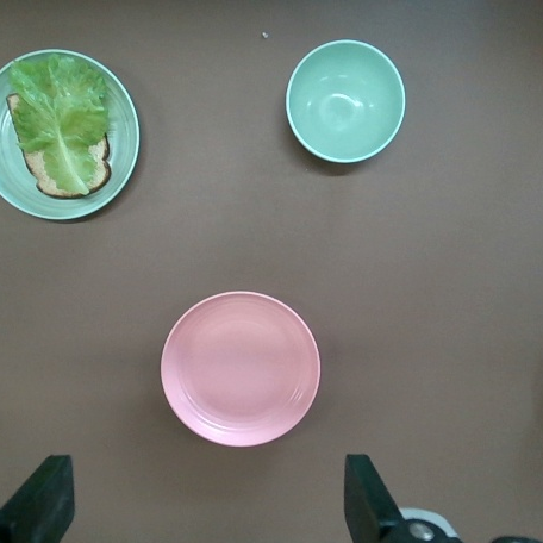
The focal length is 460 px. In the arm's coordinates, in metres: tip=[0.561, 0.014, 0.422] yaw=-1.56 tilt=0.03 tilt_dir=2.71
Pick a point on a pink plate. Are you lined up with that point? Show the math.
Pink plate: at (239, 356)
Spot straight below the gripper: (236, 300)
Gap right in the image ≈ 0.002 m
Gap up in the image ≈ -0.073 m
Image right, in the arm's axes = (cos(yaw), sin(yaw)) = (cos(-1.56), sin(-1.56)) = (0.011, -1.000)
Image up, in the arm's axes = (-sin(yaw), cos(yaw)) = (1.000, 0.011)
Move = gap right · image right + gap up · image up = 0.002 · (0.011, -1.000) + (-0.073) · (1.000, 0.011) = (-0.073, -0.003) m
Goal = tip + move = (0.561, 0.014) + (-0.073, -0.003) = (0.488, 0.011) m
Length of the move = √((-0.073)² + (-0.003)²) = 0.073 m
Lined up (within 0.02 m)? 0.073 ≥ 0.02, so no
